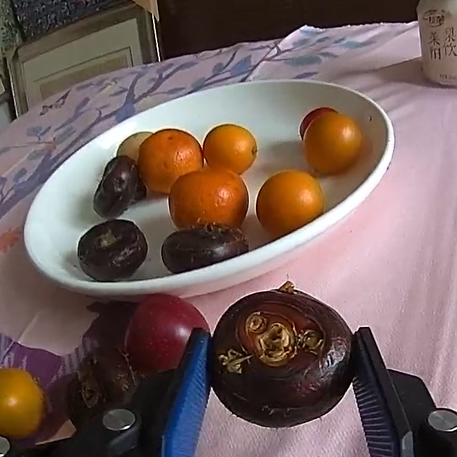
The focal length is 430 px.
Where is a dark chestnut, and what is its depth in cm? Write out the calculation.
Location: (189, 248)
Opposite edges: (161, 255), (245, 235)
Apparent size = √((245 - 161)² + (255 - 235)²) = 86 px
Physical size ≈ 4.1 cm
Distance = focal length × physical size / apparent size = 430 × 4.1 / 86 = 20.5 cm
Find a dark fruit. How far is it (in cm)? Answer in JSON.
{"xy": [278, 361], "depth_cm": 10.5}
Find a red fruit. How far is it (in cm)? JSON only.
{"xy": [162, 323], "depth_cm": 17.1}
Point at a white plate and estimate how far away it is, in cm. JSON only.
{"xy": [270, 107], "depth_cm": 35.7}
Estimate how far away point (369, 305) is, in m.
0.20
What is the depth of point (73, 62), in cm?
120.1
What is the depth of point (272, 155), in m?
0.31
